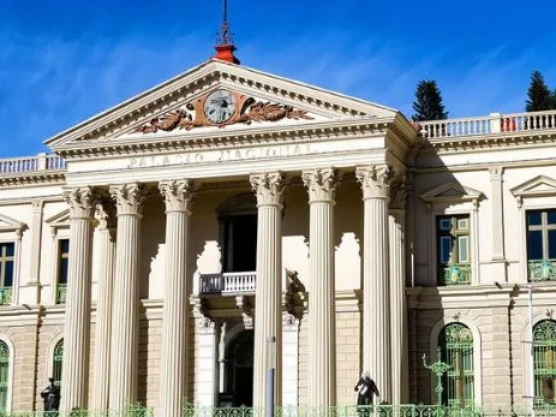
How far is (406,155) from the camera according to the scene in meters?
41.9

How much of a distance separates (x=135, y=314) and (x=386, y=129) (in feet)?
34.3

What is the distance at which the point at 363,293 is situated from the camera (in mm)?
40424

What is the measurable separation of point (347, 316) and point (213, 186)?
669 cm

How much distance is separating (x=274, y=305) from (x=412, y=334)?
482 centimetres

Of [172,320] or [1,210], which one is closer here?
[172,320]

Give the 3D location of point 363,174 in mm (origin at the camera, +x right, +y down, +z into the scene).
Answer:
(2712, -1069, 39343)

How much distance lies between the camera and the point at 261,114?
134 ft

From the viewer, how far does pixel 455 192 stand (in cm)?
4129

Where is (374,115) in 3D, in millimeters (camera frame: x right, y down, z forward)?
(3041, -2927, 39137)

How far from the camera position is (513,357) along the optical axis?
39.8 metres

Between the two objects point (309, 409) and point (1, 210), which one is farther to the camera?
point (1, 210)

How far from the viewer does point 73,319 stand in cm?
4213

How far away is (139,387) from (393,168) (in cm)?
1189

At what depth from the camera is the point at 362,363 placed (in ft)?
133

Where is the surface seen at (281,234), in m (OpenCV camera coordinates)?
(0.12, 0.88, 41.49)

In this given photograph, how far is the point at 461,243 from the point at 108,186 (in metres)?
12.1

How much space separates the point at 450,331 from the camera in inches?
1610

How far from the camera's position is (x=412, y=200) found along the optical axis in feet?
137

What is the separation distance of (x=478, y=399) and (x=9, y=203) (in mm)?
19519
